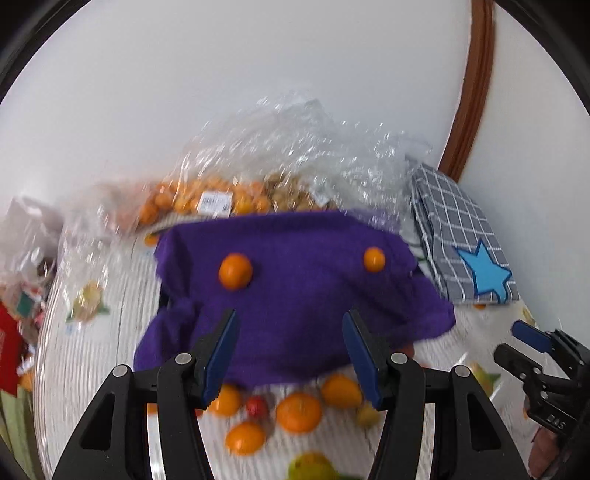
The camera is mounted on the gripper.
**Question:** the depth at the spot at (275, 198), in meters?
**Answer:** 0.378 m

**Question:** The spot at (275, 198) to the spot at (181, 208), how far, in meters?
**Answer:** 0.164 m

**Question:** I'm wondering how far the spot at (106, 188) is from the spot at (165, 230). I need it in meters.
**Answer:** 0.125 m

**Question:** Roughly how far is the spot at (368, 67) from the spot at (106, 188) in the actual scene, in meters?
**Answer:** 0.530 m

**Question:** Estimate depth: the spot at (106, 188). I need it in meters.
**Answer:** 0.243 m

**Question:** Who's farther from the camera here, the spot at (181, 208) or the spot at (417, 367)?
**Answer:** the spot at (181, 208)

